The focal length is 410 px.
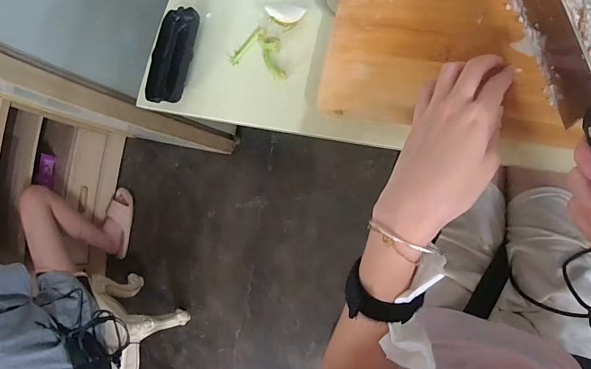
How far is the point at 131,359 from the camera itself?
107.3 cm

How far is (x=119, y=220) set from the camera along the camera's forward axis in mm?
1453

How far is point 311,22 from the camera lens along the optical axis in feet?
1.275

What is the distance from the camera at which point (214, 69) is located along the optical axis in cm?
43.3

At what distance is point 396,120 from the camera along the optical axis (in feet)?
1.102

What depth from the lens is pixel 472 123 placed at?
0.793 ft

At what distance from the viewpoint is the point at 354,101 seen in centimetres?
34.5

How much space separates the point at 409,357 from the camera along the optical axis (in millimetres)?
278

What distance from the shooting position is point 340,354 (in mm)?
316
